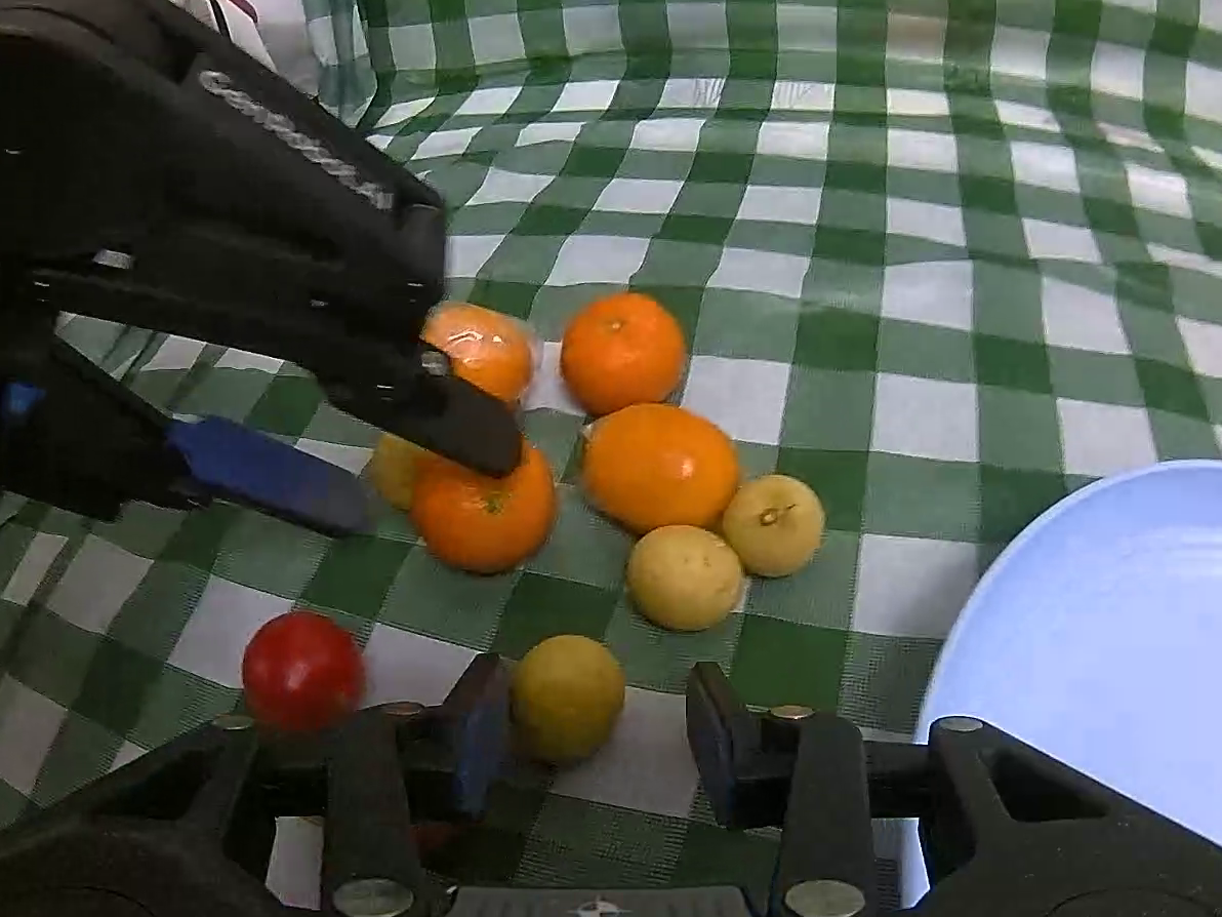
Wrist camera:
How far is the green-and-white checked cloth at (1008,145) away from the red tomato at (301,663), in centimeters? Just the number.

36.7

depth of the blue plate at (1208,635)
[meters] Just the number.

0.154

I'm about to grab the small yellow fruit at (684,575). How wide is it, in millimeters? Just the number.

28

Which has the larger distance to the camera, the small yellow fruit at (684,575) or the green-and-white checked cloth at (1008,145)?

green-and-white checked cloth

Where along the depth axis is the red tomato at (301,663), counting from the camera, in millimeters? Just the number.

172

